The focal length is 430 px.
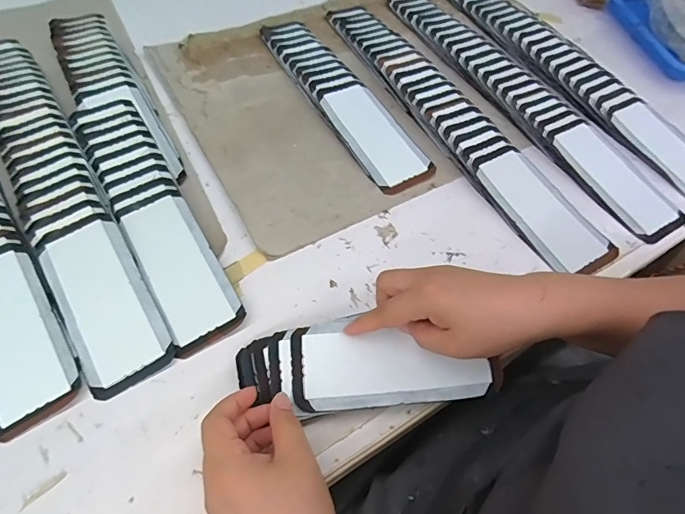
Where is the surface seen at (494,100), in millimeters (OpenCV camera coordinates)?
(194, -199, 548)

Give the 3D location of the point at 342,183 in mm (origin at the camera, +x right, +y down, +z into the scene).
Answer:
(0, -80, 470)

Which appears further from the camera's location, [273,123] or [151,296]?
[273,123]

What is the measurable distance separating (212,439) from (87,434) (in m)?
0.13

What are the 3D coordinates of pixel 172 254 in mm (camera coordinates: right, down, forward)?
(-158, -2, 402)

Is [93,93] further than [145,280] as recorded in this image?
Yes

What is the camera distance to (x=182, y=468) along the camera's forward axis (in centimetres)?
32.3

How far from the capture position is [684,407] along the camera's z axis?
0.20m

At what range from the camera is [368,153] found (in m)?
0.49

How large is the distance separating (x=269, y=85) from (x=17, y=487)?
47.3 centimetres

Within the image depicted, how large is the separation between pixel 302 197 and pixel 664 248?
15.02 inches

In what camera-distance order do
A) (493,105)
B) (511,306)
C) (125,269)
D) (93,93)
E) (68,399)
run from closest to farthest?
(511,306), (68,399), (125,269), (93,93), (493,105)

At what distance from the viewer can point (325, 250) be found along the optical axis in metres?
0.43

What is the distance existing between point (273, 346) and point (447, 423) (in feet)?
0.66

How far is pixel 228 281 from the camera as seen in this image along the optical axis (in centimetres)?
39.4

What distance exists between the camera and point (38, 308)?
1.214 feet

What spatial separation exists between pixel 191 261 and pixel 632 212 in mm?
461

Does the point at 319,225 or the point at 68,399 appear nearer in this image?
the point at 68,399

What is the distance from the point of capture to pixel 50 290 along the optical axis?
37.8 cm

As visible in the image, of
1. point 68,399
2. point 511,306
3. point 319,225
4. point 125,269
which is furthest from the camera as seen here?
point 319,225

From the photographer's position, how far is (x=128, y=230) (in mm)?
412

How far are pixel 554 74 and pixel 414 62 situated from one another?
0.19 meters

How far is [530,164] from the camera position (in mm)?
484
